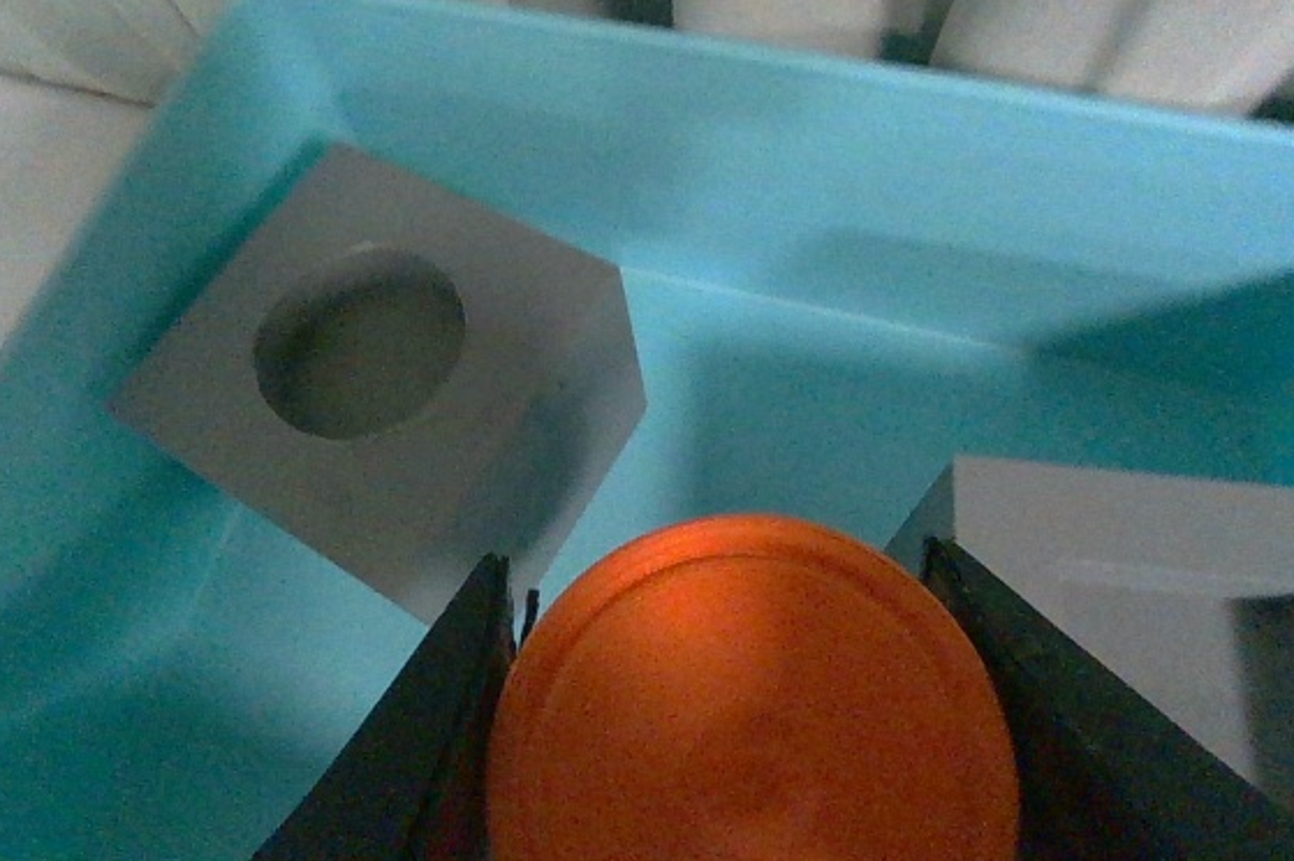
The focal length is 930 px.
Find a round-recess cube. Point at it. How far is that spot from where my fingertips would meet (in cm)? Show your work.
Where the fingertips would meet: at (677, 570), depth ~ 10.0 cm
Round-recess cube: at (383, 387), depth ~ 21.0 cm
Ahead = object depth - fingertip depth = 21.0 - 10.0 = 11.0 cm
Right of the fingertips ~ -5.9 cm
Down from the fingertips ~ -1.7 cm
Straight-line distance = sqrt(ahead**2 + right**2 + down**2) = sqrt(11.0**2 + (-5.9)**2 + (-1.7)**2) = 12.6 cm
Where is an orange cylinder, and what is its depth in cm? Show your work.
Location: (753, 725)
Edges: (498, 711), (1001, 711)
Size in pixels = 1001 - 498 = 503 px
True size ~ 4.3 cm
Depth = focal length * true size / size in pixels = 930 * 4.3 / 503 = 8.0 cm
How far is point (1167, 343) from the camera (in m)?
0.254
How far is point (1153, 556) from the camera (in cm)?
17.2
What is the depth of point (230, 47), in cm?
23.3
